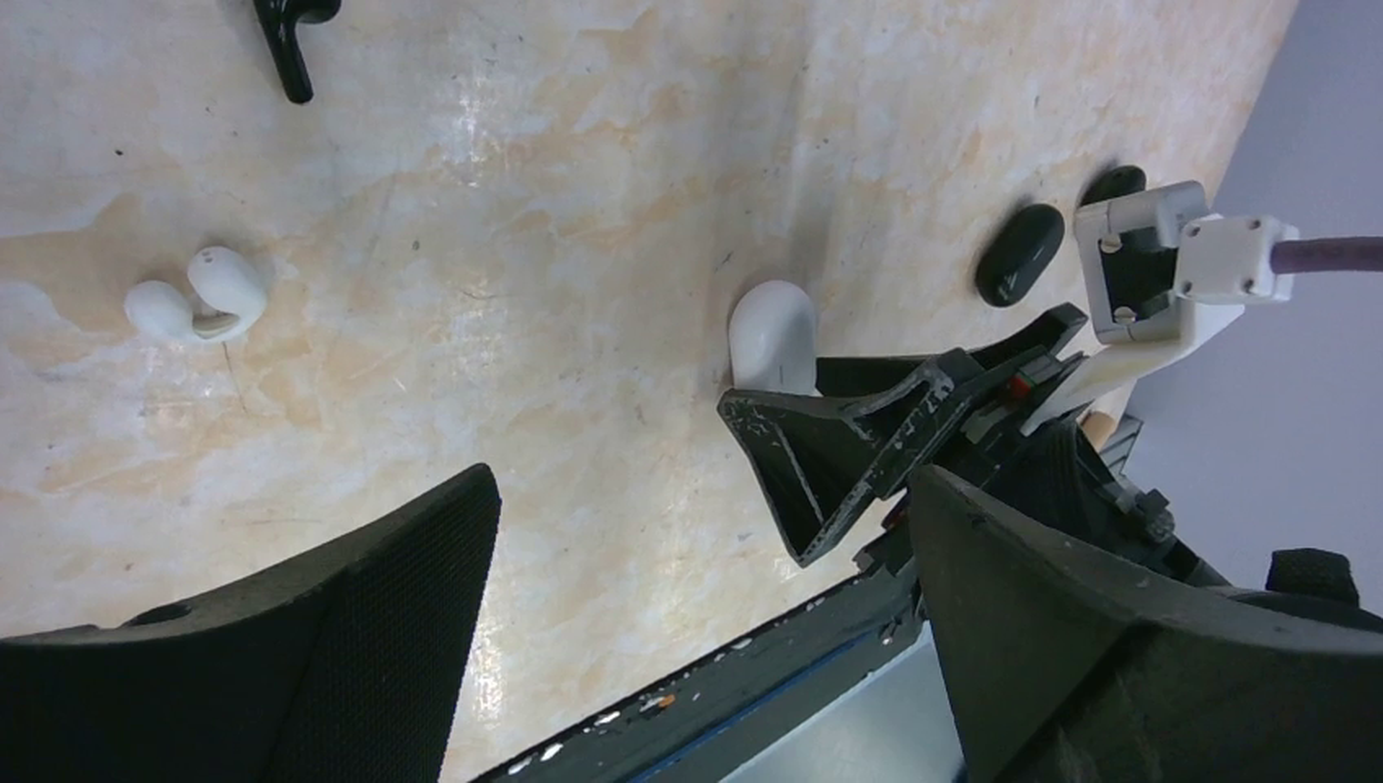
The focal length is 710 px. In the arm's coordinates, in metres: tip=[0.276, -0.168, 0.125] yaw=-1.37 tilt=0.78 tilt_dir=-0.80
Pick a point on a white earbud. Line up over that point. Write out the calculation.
White earbud: at (222, 278)
Where the gripper would land: (480, 327)
Error right in the image ~ -0.065 m
Error up in the image ~ 0.034 m
Image right, in the arm's axes = (cos(yaw), sin(yaw)) = (cos(-1.37), sin(-1.37)) = (0.199, -0.980)
Image up, in the arm's axes = (-sin(yaw), cos(yaw)) = (0.980, 0.199)
Move = error right * image right + error up * image up = -0.065 * (0.199, -0.980) + 0.034 * (0.980, 0.199) = (0.020, 0.070) m
Target = tip + move = (0.276, -0.168) + (0.020, 0.070) = (0.296, -0.098) m
Distance to move = sqrt(0.020**2 + 0.070**2) = 0.073 m
Lined up before moving (within 0.02 m)? 0.073 >= 0.02, so no
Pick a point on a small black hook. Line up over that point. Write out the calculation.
Small black hook: at (291, 66)
Where the gripper would land: (480, 327)
Error right in the image ~ -0.039 m
Error up in the image ~ 0.077 m
Image right, in the arm's axes = (cos(yaw), sin(yaw)) = (cos(-1.37), sin(-1.37)) = (0.199, -0.980)
Image up, in the arm's axes = (-sin(yaw), cos(yaw)) = (0.980, 0.199)
Move = error right * image right + error up * image up = -0.039 * (0.199, -0.980) + 0.077 * (0.980, 0.199) = (0.068, 0.054) m
Target = tip + move = (0.276, -0.168) + (0.068, 0.054) = (0.344, -0.114) m
Distance to move = sqrt(0.068**2 + 0.054**2) = 0.087 m
Lined up before moving (within 0.02 m)? 0.087 >= 0.02, so no
